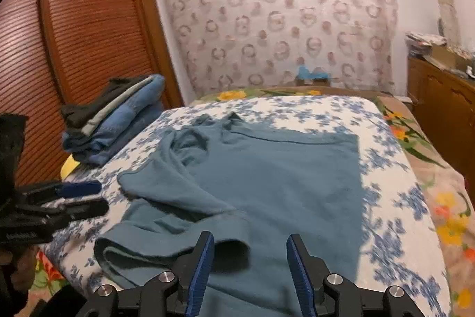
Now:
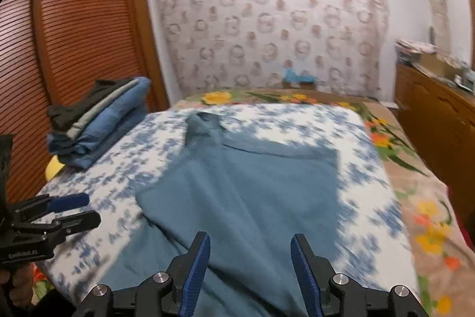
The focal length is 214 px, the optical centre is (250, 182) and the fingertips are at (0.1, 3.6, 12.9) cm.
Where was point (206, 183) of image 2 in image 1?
[224, 172]
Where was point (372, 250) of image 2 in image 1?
[398, 233]
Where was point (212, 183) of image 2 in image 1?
[230, 171]
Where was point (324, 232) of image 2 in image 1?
[349, 215]
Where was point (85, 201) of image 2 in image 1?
[96, 189]
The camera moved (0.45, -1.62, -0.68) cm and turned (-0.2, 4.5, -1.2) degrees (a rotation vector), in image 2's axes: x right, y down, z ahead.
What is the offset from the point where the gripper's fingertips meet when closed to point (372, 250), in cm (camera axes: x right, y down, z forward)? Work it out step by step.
Match in image 1: (398, 233)
Lens distortion: too large to triangulate
Depth by eye ≈ 16.8 cm
Right of the camera ≈ 11.3 cm
Down from the camera ≈ 6.3 cm
Offset = (right, down, depth) − fingertips = (11.3, 6.3, 16.8) − (0.1, 3.6, 12.9) = (11.2, 2.7, 3.9) cm
Is that point where the fingertips would close? no
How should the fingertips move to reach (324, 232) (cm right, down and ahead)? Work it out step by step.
Match in image 1: (349, 215)
Lens distortion: small
Corrected for the turn = (349, 215) rotated by (0.2, -4.5, 1.2) degrees = (329, 215)
Shift in y = 215 − 232 = -17 px
Pixels from centre = 215 − 182 = 33 px
Depth = (focal length × move down − pixels from centre × move ahead) / shift = (214 × (-1.62) − 33 × (-0.68)) / (-17) = (-346.68 − (-22.44)) / (-17) = -324.24 / (-17) = 19.1 cm
Right of the camera ≈ 7.1 cm
Down from the camera ≈ 4.8 cm
Offset = (right, down, depth) − fingertips = (7.1, 4.8, 19.1) − (0.1, 3.6, 12.9) = (7.0, 1.2, 6.2) cm
Is that point where the fingertips would close? no
